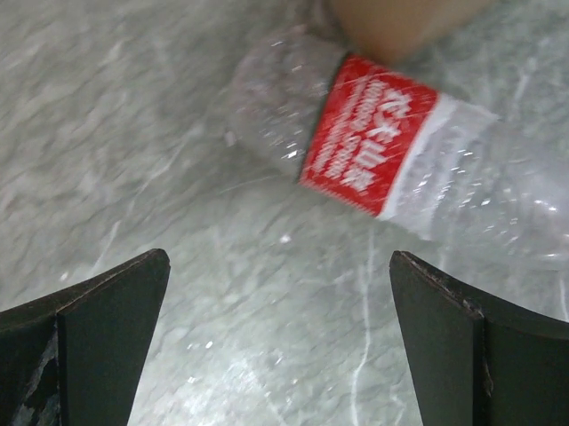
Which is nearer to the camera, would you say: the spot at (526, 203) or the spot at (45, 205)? spot at (526, 203)
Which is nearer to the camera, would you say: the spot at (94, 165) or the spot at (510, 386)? spot at (510, 386)
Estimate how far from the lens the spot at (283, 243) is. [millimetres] 231
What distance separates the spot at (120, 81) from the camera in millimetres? 228
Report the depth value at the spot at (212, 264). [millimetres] 232
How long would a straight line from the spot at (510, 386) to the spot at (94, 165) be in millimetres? 231
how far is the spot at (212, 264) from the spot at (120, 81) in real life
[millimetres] 121
